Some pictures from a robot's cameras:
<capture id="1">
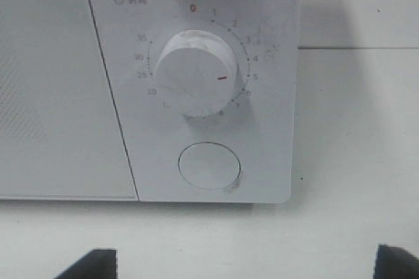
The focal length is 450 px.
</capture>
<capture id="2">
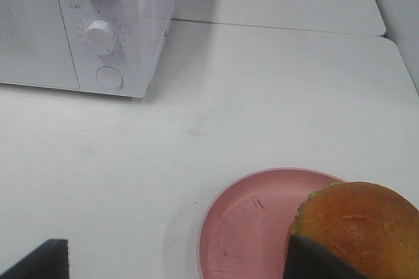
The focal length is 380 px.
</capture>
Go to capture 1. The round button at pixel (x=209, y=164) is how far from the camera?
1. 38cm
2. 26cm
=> 2. 26cm
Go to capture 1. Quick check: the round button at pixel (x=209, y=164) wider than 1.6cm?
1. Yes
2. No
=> 1. Yes
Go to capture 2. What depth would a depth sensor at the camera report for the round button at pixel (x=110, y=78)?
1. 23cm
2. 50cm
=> 2. 50cm
